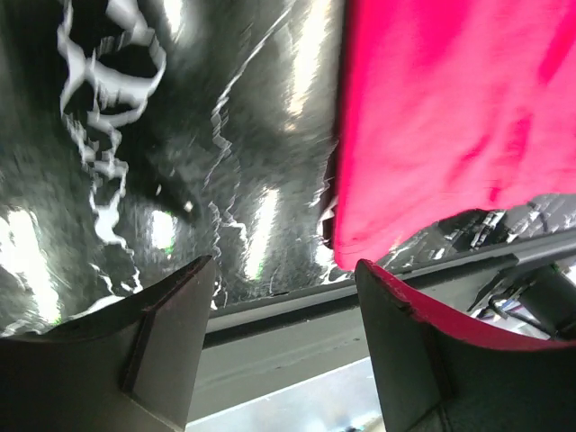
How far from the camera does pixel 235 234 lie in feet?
0.55

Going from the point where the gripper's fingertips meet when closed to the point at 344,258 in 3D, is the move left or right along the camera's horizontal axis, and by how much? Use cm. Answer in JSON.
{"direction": "right", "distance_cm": 3.3}

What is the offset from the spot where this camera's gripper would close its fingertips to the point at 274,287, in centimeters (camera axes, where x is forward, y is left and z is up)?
(6.6, 0.7, -2.2)

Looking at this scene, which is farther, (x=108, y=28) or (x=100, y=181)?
(x=100, y=181)

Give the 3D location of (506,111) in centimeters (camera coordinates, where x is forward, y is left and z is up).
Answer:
(17.8, -11.1, 5.6)

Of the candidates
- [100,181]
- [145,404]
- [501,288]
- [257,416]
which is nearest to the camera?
[145,404]

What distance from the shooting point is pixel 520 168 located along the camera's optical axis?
0.725ft

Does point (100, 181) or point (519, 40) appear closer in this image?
point (100, 181)

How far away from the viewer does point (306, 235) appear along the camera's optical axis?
19.1cm

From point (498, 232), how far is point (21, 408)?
349mm

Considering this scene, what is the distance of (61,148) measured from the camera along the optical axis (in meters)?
0.11

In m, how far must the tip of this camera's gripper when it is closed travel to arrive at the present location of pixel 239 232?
0.03

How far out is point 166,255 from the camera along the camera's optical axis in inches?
6.14

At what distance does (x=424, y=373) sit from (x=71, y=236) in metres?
0.12

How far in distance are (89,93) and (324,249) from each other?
146mm

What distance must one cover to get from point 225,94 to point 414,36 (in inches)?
2.84

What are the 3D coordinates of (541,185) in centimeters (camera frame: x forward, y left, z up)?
(24.9, -18.1, 2.4)

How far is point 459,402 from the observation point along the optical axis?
6.2 centimetres

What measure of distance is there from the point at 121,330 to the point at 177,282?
0.04 metres

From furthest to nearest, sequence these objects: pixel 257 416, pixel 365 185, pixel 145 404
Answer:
pixel 257 416, pixel 365 185, pixel 145 404

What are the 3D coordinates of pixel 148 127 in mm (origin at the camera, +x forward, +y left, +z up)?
(113, 45, 30)

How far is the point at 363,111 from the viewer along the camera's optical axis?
0.449ft

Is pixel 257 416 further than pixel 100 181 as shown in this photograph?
Yes

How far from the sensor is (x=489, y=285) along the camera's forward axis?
0.41 m

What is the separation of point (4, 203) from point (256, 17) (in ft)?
0.32

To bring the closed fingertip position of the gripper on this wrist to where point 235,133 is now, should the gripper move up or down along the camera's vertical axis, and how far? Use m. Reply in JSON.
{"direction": "up", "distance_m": 0.051}

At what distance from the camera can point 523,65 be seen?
16.4cm
